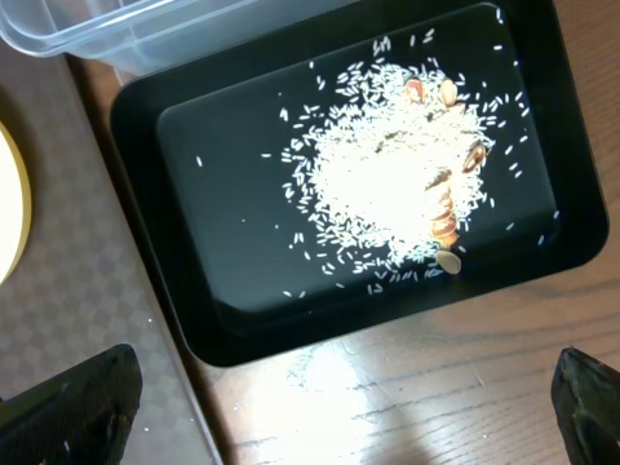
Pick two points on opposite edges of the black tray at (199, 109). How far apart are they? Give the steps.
True span ≈ 27.6 cm
Edges: (143, 228), (576, 103)
Apparent span = √((576 − 143)² + (228 − 103)²) = 451 px
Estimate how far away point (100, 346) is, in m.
0.310
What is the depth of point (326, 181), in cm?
29.1
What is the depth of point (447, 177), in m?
0.286
